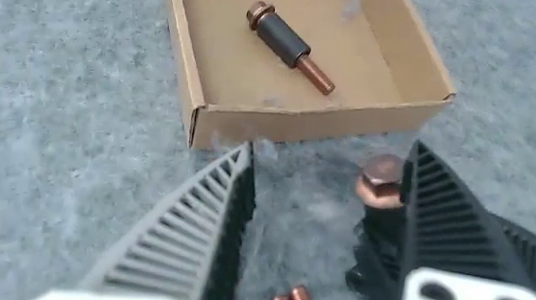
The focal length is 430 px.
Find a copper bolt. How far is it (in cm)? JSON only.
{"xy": [300, 298], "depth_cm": 19.5}
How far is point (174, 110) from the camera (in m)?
0.232
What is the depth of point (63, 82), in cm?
22.3
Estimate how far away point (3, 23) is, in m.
0.233
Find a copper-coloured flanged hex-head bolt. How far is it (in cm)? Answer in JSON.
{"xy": [266, 23], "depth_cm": 28.0}
